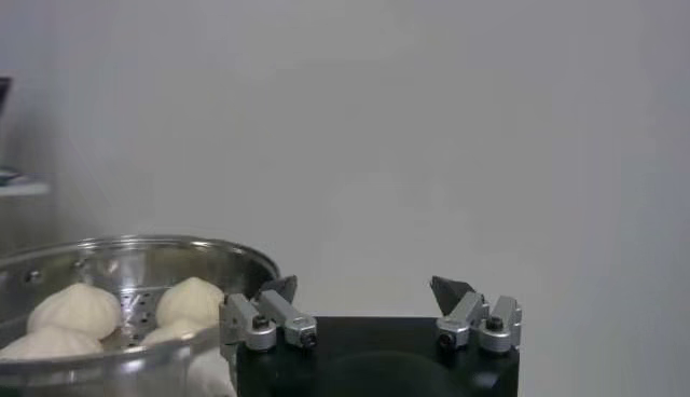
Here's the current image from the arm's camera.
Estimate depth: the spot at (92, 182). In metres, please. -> Approximately 0.908 metres
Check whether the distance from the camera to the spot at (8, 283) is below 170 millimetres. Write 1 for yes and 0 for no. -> 0
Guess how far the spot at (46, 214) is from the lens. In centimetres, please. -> Approximately 103.6 centimetres
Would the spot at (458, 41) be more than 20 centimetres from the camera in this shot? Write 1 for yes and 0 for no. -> 1
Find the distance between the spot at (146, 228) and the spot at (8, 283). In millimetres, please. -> Approximately 462 millimetres
